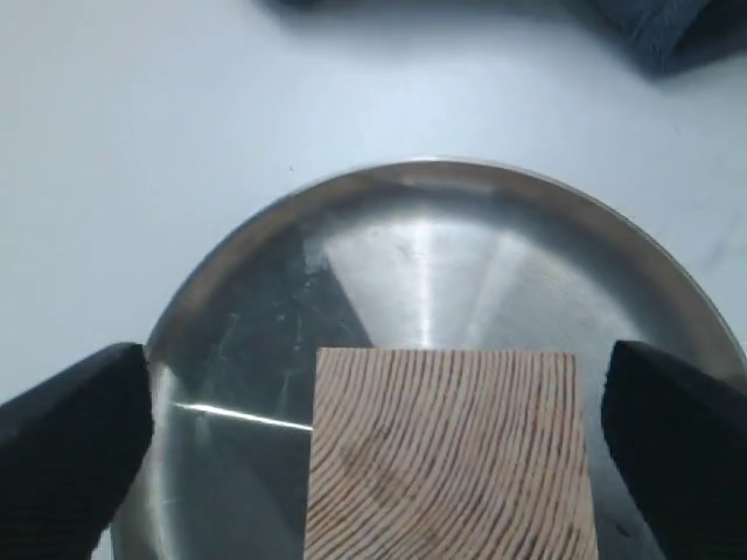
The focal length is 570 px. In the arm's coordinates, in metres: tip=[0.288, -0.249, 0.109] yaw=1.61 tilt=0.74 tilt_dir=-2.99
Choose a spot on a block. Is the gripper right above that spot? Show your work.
Block: at (449, 456)
Going straight down, the gripper lands at: (396, 427)
Error right in the image ≈ 0.015 m
Error up in the image ≈ -0.009 m
Image right, in the arm's axes = (cos(yaw), sin(yaw)) = (cos(1.61), sin(1.61)) = (-0.039, 0.999)
Image up, in the arm's axes = (-sin(yaw), cos(yaw)) = (-0.999, -0.039)
Move = error right × image right + error up × image up = 0.015 × (-0.039, 0.999) + (-0.009) × (-0.999, -0.039) = (0.008, 0.015) m
New position = tip + move = (0.288, -0.249) + (0.008, 0.015) = (0.296, -0.234) m
Distance to move = √(0.008² + 0.015²) = 0.017 m
Lined up (within 0.02 m)? 0.017 < 0.02, so yes
